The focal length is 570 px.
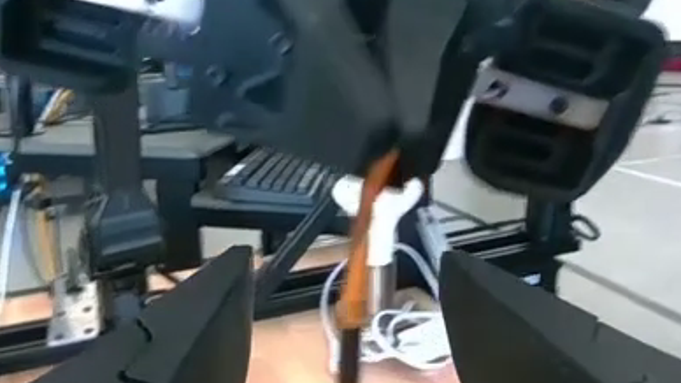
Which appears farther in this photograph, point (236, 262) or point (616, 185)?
point (616, 185)

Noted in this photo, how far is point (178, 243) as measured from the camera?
36.94 inches

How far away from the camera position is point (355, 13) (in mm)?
161

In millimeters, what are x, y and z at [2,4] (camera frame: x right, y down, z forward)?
(-89, -49, 141)

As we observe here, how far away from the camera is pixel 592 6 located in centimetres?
16.5

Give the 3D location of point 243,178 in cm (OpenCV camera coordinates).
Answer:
(-16.4, -2.2, 93.8)

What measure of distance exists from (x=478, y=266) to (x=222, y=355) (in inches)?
1.76

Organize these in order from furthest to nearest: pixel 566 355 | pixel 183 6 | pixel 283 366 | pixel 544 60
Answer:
pixel 283 366 → pixel 544 60 → pixel 183 6 → pixel 566 355

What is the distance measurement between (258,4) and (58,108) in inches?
45.57

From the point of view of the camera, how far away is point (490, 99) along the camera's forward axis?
6.92 inches

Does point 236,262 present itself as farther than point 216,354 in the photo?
Yes

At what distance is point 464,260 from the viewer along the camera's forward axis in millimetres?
100

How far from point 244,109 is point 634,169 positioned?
16.404ft

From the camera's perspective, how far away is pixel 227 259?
0.328 feet

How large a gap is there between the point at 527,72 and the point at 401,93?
0.245 ft

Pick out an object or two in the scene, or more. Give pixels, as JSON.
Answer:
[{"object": "thin dark paintbrush", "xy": [348, 325]}]

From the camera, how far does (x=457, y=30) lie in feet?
0.49

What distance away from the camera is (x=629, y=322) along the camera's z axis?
2.39 metres
